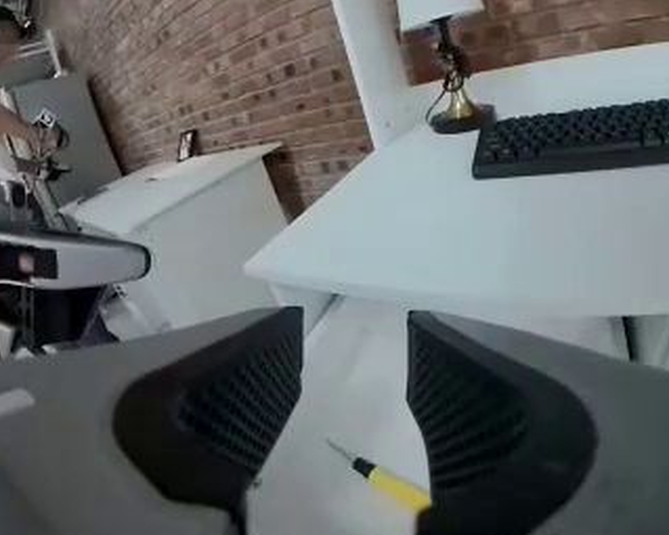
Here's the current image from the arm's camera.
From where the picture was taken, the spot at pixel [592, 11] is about 0.396m away.
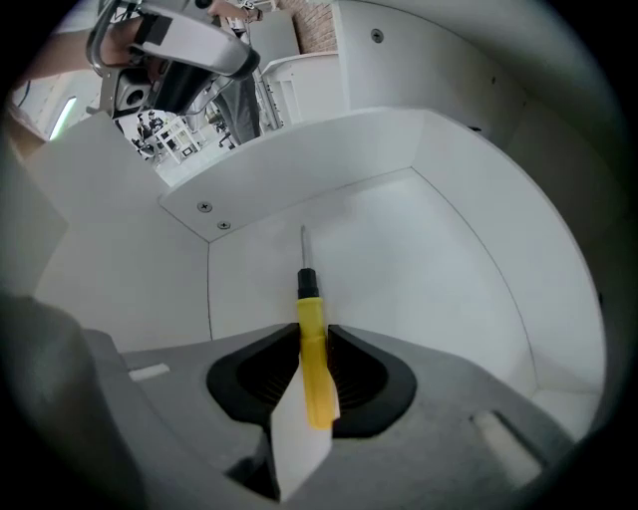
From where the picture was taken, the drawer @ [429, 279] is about 0.109m away.
